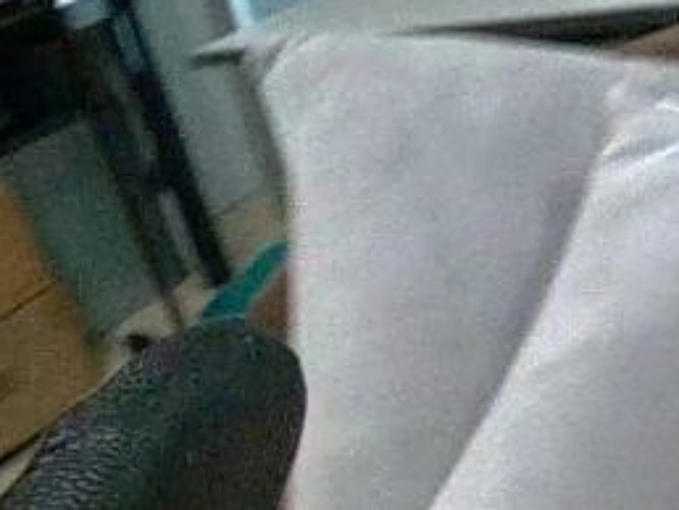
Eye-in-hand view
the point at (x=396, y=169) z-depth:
21.9 inches.
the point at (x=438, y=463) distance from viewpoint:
18.4 inches.
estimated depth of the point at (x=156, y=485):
2.9 inches.
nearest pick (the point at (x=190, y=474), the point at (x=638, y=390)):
The point at (x=190, y=474).
